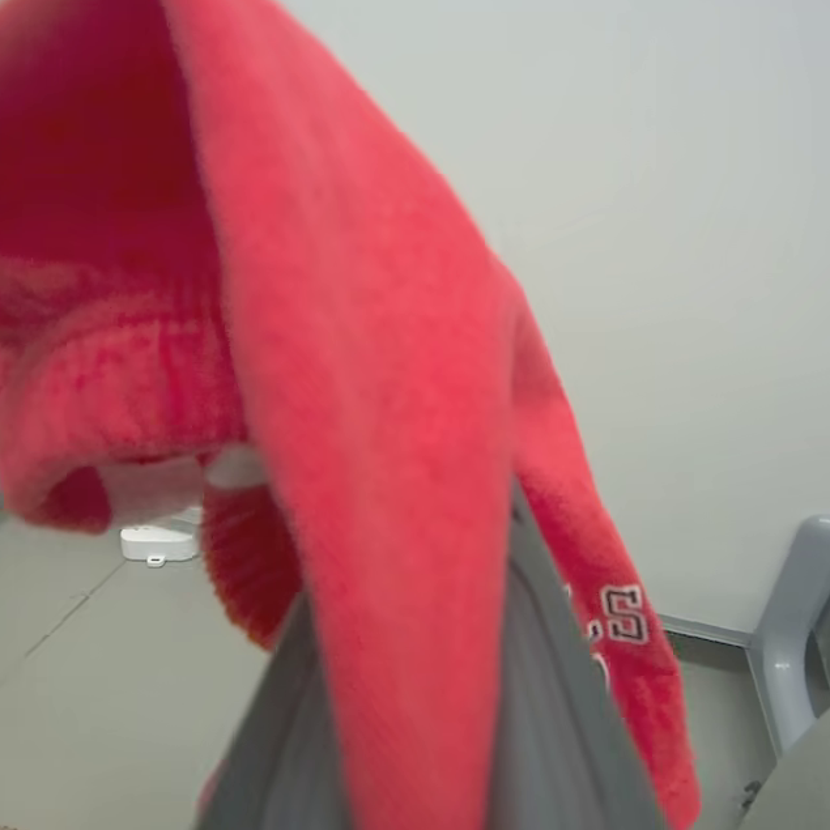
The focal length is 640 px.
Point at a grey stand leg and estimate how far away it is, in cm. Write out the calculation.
Pixel: (817, 552)
Edges: (770, 738), (814, 517)
Size in the image = sqrt((814 - 770)**2 + (738 - 517)**2) = 225 px
Real size ~ 21.2 cm
Distance = focal length * real size / size in the image = 640 * 21.2 / 225 = 60.3 cm
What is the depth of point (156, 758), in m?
0.578
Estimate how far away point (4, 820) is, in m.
0.517
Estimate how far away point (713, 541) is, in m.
0.618
